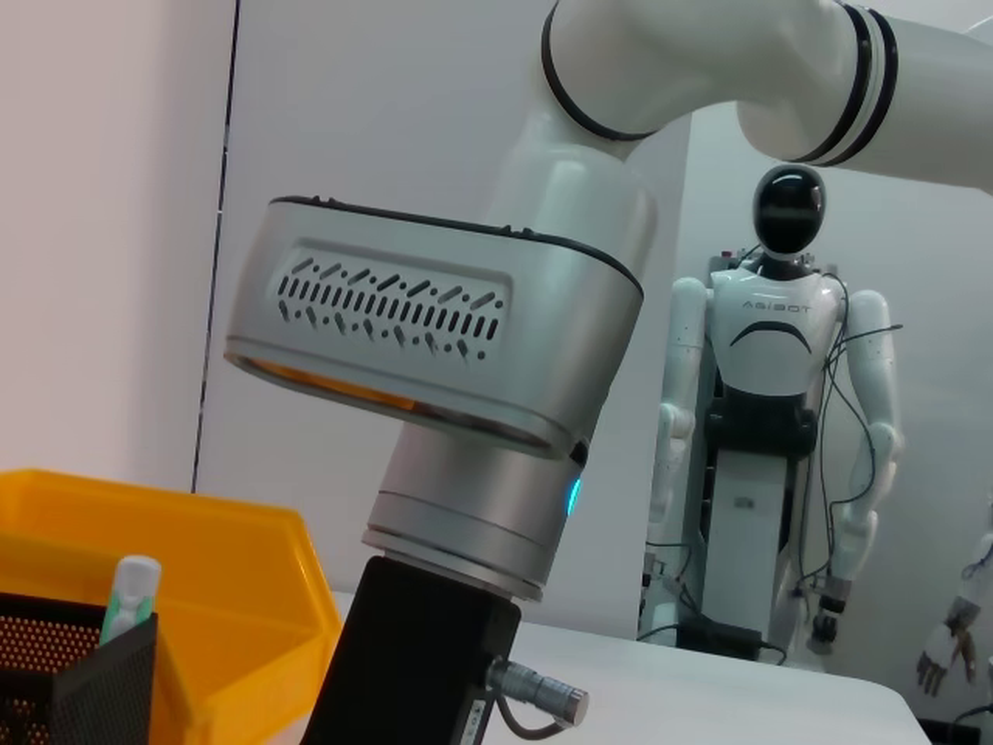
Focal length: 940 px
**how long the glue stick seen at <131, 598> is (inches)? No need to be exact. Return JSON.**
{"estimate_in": 1}

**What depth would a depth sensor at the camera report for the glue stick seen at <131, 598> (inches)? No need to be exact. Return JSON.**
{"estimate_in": 13}

